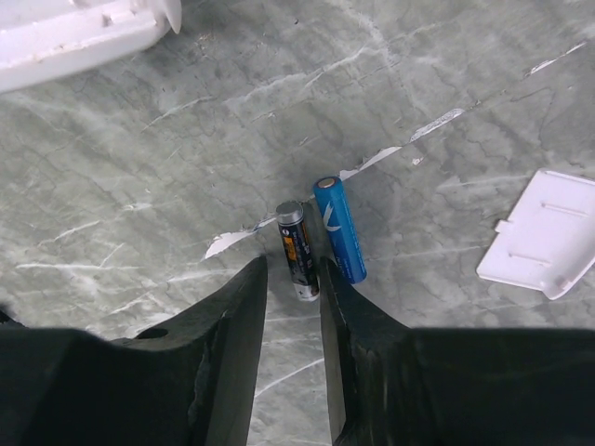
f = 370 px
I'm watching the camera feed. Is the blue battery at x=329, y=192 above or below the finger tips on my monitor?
Above
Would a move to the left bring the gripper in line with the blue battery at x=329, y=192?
No
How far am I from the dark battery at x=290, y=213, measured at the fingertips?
0.029m
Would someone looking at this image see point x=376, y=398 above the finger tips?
No
